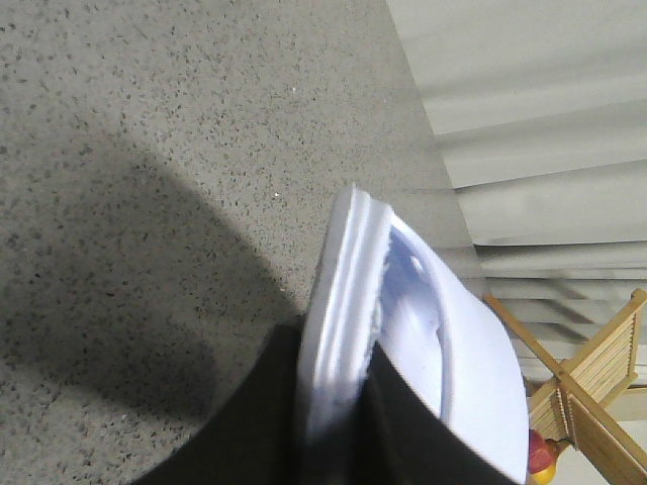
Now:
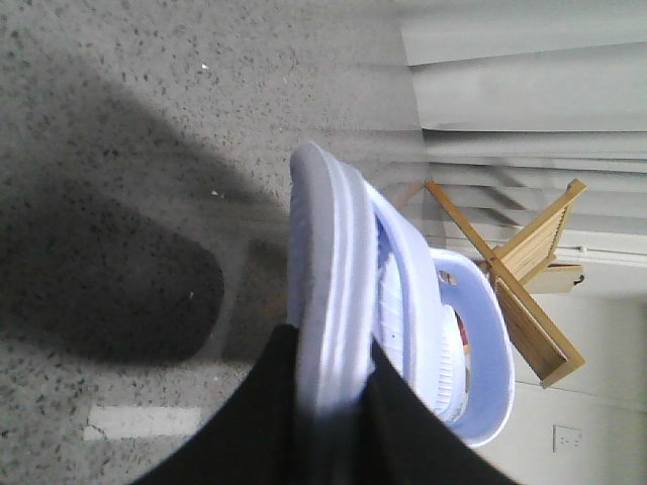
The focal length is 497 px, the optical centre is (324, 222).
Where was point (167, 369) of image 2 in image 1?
hidden
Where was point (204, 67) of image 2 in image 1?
[277, 195]
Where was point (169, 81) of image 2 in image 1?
[252, 205]
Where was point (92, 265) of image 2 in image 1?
[194, 337]
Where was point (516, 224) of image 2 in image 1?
[586, 340]
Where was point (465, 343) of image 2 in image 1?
hidden
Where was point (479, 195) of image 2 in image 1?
[542, 309]
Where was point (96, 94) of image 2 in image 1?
[204, 215]
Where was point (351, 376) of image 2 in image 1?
moved
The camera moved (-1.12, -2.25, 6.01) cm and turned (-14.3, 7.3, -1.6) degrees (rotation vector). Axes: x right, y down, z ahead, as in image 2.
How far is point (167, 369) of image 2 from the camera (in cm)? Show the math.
In image 1: hidden, so can't triangulate
Estimated depth: about 23.3 cm
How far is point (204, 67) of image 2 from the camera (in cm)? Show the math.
In image 1: (277, 195)
Lens distortion: small
Corrected for the turn = (277, 195) rotated by (14.3, -7.3, 1.6) degrees = (210, 62)
Shift in x = 210 - 204 = 6 px, too small to triangulate
Estimated depth: about 24.4 cm
